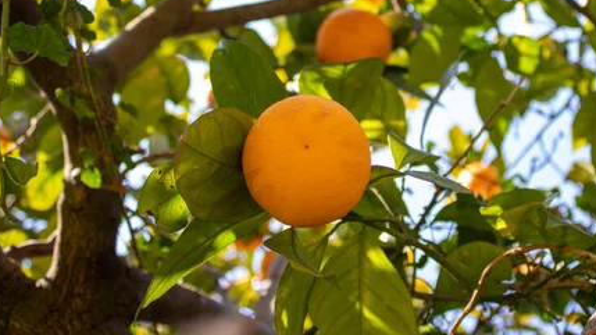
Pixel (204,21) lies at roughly 110 cm from the camera.
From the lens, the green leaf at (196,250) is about 75 cm away.
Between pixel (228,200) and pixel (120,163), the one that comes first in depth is pixel (228,200).
